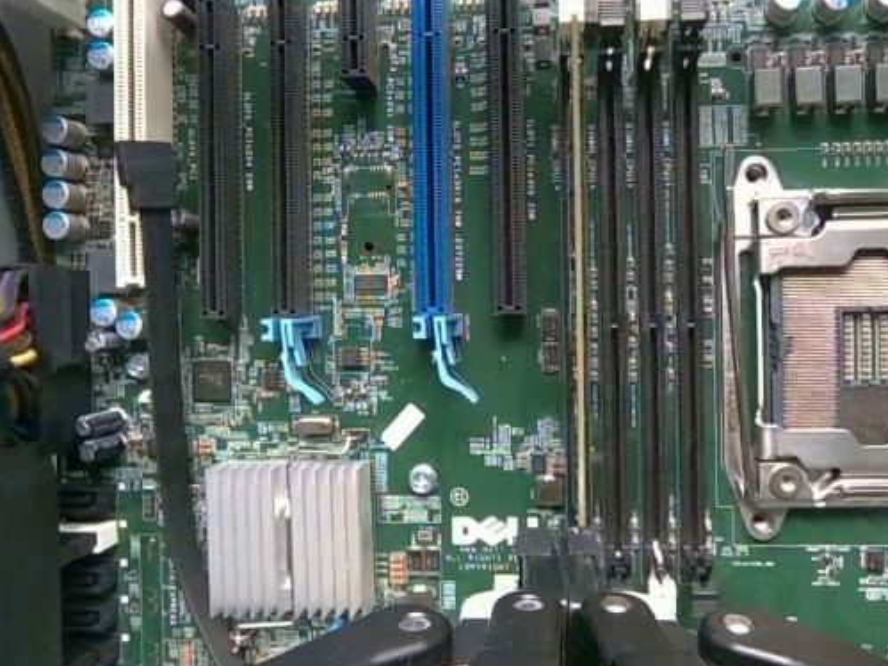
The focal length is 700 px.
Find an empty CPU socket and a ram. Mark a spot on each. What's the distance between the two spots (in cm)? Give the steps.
Empty CPU socket: at (869, 344), depth ≈ 18.4 cm
Ram: at (577, 282), depth ≈ 18.8 cm
Offset in the image plane ≈ 7.9 cm
Depth offset = 18.8 − 18.4 = 0.4 cm
Total distance = √(offset in the image plane² + depth offset²) = √(7.9² + 0.4²) = 7.9 cm
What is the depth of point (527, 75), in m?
0.19
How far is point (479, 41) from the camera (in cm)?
19.5
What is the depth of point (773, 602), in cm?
18.8
